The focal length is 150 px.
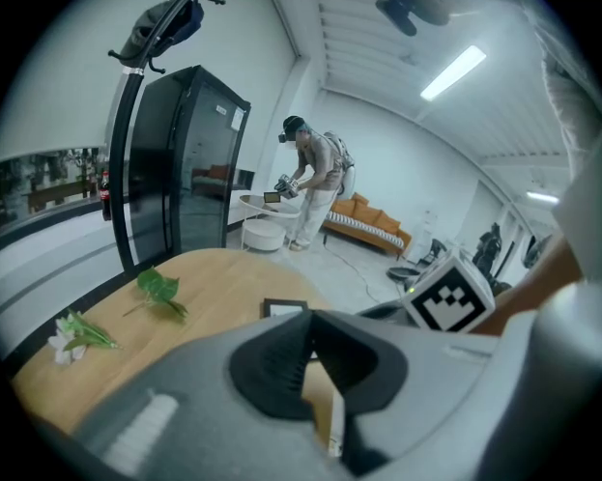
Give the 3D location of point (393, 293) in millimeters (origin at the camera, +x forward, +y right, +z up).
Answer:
(1442, 1057, -609)

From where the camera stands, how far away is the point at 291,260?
1458 mm

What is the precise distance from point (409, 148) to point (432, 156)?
577mm

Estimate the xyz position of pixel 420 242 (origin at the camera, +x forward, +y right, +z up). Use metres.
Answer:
(2.491, 2.473, -0.057)

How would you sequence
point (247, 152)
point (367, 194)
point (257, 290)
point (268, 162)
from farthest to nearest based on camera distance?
point (367, 194) → point (268, 162) → point (247, 152) → point (257, 290)

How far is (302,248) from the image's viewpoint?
1736mm

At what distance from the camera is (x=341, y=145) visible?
1268 mm

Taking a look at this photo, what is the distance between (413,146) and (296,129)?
9.184ft

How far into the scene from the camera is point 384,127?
220.7cm

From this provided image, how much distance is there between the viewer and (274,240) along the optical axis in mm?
1391

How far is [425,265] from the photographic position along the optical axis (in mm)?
2731

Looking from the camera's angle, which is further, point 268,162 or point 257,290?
point 268,162

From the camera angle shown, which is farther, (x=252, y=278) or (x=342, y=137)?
(x=342, y=137)

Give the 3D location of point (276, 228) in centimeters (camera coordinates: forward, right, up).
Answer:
(157.9, -26.5, 13.3)

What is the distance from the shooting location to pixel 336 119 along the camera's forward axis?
7.685 feet

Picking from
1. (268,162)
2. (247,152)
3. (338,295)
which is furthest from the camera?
(268,162)

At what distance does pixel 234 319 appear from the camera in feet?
0.95

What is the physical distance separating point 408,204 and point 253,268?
10.749 feet

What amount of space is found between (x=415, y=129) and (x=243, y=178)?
11.474ft

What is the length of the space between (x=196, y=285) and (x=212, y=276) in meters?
0.05

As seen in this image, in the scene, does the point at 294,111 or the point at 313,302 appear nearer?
the point at 313,302

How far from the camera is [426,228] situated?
2394 mm

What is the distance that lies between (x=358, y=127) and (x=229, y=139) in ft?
9.38
